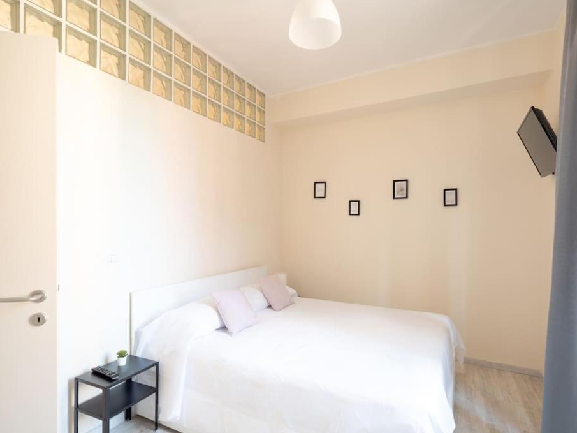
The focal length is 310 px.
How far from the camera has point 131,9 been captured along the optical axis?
236cm

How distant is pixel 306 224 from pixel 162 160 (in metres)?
2.01

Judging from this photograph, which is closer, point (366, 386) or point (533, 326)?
point (366, 386)

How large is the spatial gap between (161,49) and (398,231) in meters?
2.92

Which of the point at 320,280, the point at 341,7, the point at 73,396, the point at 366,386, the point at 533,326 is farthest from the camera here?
the point at 320,280

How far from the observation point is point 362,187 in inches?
145

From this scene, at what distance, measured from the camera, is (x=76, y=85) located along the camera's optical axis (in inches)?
81.0

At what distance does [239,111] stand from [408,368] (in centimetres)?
300

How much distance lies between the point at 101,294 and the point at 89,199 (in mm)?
648

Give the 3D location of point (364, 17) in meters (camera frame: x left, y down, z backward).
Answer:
(-0.62, -1.61, -2.47)

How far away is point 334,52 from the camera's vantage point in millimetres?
2988

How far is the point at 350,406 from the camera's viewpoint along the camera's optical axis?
153 centimetres

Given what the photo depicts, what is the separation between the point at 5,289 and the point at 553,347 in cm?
273

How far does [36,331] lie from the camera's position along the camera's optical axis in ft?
5.29

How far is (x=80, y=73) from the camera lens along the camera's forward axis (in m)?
2.08

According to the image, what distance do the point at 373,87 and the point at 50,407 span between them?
3.63m

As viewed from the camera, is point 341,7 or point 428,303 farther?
point 428,303

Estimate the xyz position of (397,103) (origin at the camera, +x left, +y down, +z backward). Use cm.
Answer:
(-120, -123, -331)

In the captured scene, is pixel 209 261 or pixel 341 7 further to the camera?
pixel 209 261

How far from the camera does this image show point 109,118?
88.8 inches

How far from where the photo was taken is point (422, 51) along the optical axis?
2925mm

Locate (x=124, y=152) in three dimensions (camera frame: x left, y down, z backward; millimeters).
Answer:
(1218, -479, -2354)

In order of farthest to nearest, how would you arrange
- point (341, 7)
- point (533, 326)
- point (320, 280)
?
point (320, 280)
point (533, 326)
point (341, 7)
